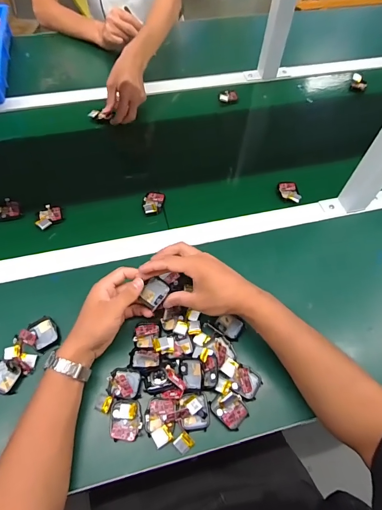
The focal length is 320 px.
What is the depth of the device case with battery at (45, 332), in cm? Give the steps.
Opposite edges: (34, 347), (59, 333)
True size ~ 4.1 cm
Size in pixels = sqrt((59 - 34)**2 + (347 - 333)**2) = 29 px
Distance = focal length * true size / size in pixels = 320 * 4.1 / 29 = 45.2 cm
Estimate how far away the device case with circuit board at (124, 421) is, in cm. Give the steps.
Opposite edges: (126, 400), (126, 441)
True size ~ 5.3 cm
Size in pixels = 441 - 400 = 41 px
Distance = focal length * true size / size in pixels = 320 * 5.3 / 41 = 41.4 cm
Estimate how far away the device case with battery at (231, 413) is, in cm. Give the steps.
Opposite edges: (214, 399), (239, 425)
True size ~ 4.9 cm
Size in pixels = sqrt((239 - 214)**2 + (425 - 399)**2) = 36 px
Distance = focal length * true size / size in pixels = 320 * 4.9 / 36 = 43.6 cm
